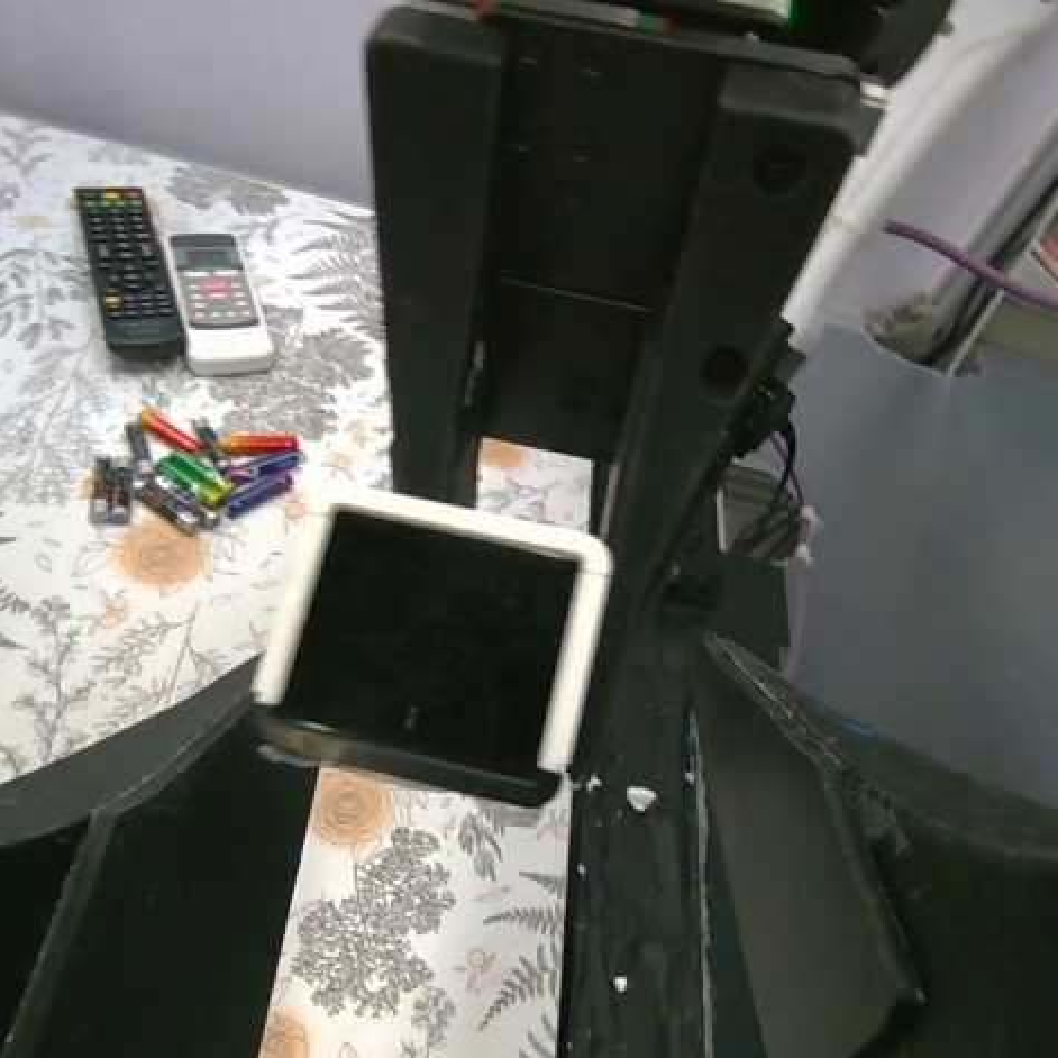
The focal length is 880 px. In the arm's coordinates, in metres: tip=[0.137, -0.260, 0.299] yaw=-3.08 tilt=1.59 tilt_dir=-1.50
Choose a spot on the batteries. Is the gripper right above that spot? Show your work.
Batteries: pixel (189, 470)
Spot straight below the gripper: (355, 1028)
Gap right in the image ~ -0.130 m
Gap up in the image ~ 0.273 m
Image right, in the arm's axes = (cos(yaw), sin(yaw)) = (cos(-3.08), sin(-3.08)) = (-0.998, -0.062)
Image up, in the arm's axes = (-sin(yaw), cos(yaw)) = (0.062, -0.998)
Move = gap right * image right + gap up * image up = -0.130 * (-0.998, -0.062) + 0.273 * (0.062, -0.998) = (0.147, -0.264) m
Goal = tip + move = (0.137, -0.260) + (0.147, -0.264) = (0.284, -0.524) m
Length of the move = sqrt(0.147**2 + (-0.264)**2) = 0.302 m
Lined up (within 0.02 m)? 0.302 >= 0.02, so no
